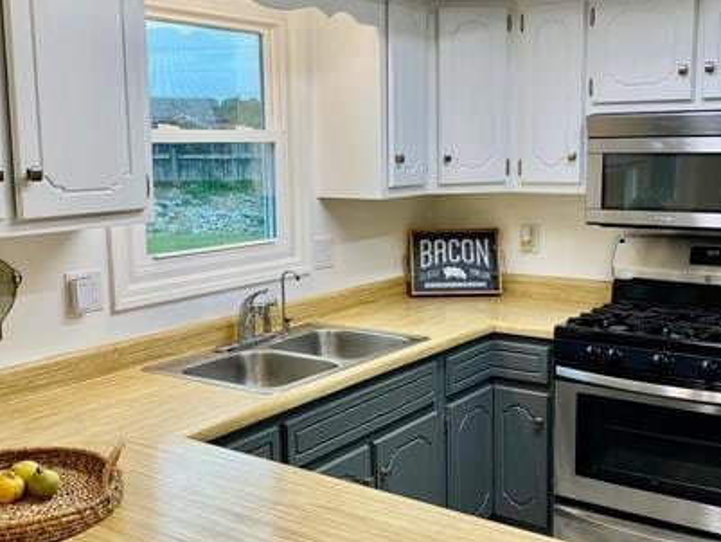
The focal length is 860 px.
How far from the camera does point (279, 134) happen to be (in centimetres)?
317

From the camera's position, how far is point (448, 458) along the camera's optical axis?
299 centimetres

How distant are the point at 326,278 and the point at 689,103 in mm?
1480

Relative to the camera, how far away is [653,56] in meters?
3.05

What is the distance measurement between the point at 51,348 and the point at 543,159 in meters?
1.96

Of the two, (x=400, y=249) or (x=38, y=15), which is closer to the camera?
(x=38, y=15)

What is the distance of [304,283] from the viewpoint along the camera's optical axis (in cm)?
327

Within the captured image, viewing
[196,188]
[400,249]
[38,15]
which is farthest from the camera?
[400,249]

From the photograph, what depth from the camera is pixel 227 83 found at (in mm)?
3003

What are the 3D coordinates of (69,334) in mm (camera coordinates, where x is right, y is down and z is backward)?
(-821, 177, -2438)

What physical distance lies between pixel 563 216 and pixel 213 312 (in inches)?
62.2

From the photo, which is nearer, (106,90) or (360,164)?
(106,90)

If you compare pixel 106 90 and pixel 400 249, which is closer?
pixel 106 90

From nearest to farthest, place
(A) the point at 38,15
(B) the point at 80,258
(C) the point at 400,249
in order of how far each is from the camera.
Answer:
1. (A) the point at 38,15
2. (B) the point at 80,258
3. (C) the point at 400,249

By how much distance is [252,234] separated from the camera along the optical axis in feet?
10.3

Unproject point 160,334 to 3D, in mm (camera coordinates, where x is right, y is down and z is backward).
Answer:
(-623, 196, -2697)

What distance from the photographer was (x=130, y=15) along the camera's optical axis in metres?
2.14

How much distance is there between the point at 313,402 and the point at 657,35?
182 cm

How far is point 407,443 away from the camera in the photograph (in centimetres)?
275

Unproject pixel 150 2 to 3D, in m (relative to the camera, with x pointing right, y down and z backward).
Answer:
(-0.65, -0.83, -2.66)

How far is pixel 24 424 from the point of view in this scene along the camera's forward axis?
2073mm

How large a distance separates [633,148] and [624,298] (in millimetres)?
659

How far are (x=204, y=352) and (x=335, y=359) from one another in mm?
453
